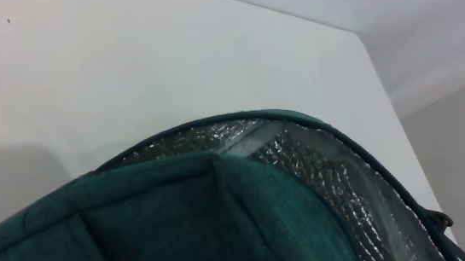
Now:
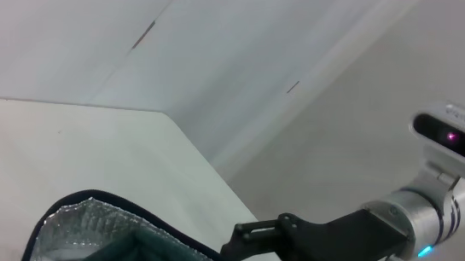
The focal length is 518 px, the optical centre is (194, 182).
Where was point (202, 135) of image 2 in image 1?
[389, 65]
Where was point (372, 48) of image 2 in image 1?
out of view
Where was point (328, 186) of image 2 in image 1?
out of view
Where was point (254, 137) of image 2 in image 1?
[446, 80]
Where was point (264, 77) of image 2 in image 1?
out of view
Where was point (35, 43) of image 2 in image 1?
out of view
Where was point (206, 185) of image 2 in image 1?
[378, 122]
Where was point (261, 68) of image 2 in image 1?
out of view
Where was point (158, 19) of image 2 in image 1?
out of view
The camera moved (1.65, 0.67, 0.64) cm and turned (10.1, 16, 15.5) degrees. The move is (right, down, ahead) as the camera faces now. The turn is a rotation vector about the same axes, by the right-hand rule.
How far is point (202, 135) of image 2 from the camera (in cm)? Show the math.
Match in image 1: (389, 65)
Lens distortion: small
Without the rotation = (389, 65) rotated by (-10.1, -16, -15.5) degrees = (211, 136)
Shift in x = 211 - 202 = 9 px, too small to triangulate
Depth by eye ~ 117.5 cm
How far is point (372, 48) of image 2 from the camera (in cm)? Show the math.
Match in image 1: out of view, so can't triangulate
Depth by eye ~ 160.6 cm
